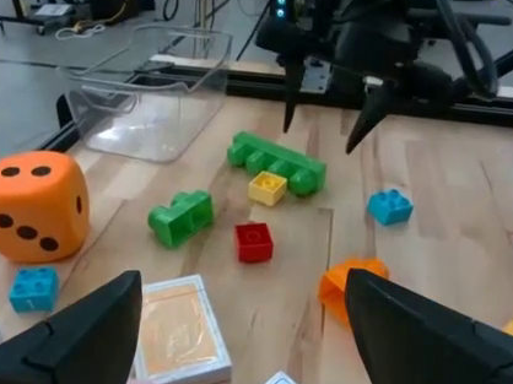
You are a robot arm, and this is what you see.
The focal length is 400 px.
Picture the gripper moving 470 millimetres forward the way it points: would its fingertips end up short of the yellow brick at (269, 183)?
Options: Yes | No
=> No
With the gripper held fixed, is a leftward move what the green brick at (254, 152) needs to line up with it?
Options: No | Yes
=> Yes
In this view, is the orange die at (31, 199) located to the right of the fingertips?
Options: Yes | No
=> No
The yellow brick at (269, 183) is where the orange die at (31, 199) has to end up. Which way does it move, left or right?
Options: left | right
=> right
